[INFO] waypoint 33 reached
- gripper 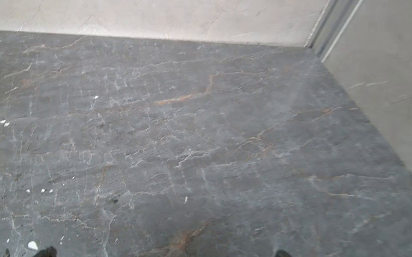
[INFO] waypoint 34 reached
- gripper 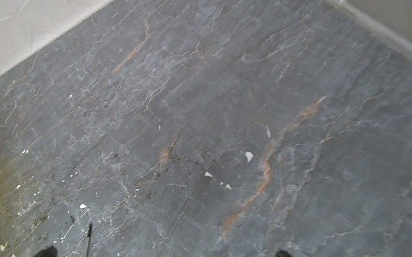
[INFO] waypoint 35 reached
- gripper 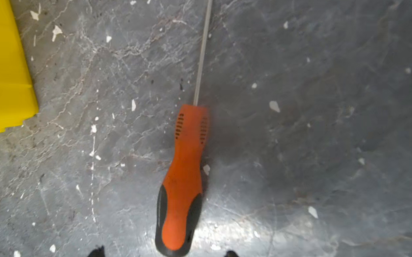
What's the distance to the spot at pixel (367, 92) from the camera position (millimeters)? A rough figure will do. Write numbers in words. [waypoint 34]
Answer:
Two hundred sixty-one millimetres.
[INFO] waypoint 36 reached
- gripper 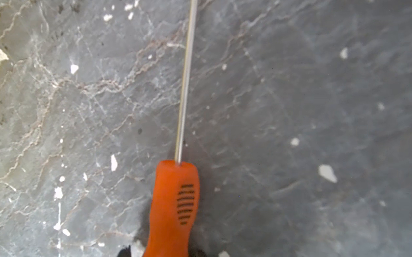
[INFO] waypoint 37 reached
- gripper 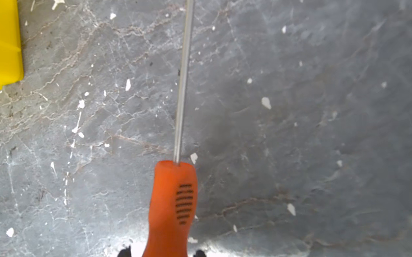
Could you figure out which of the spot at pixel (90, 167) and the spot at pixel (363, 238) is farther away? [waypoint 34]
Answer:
The spot at pixel (90, 167).
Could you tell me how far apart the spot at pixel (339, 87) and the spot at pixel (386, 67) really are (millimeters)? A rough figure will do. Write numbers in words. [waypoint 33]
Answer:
Seventy millimetres.
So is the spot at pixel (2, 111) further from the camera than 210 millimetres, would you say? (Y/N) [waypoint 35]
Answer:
N.
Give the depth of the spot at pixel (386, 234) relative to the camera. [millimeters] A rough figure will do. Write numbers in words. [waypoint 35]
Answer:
One hundred twenty-six millimetres.
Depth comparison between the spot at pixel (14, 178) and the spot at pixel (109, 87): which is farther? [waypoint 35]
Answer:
The spot at pixel (14, 178).
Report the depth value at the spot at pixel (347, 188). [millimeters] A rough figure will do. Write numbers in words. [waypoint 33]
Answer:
Two hundred sixty-one millimetres.
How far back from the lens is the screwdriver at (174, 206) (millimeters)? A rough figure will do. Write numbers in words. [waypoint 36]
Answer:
Eighty millimetres.
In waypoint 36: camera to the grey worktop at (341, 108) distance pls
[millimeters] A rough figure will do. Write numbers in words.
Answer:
Eighty-five millimetres.
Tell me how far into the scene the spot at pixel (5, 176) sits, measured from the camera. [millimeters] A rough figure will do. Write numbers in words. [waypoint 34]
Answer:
Two hundred eighty-eight millimetres.
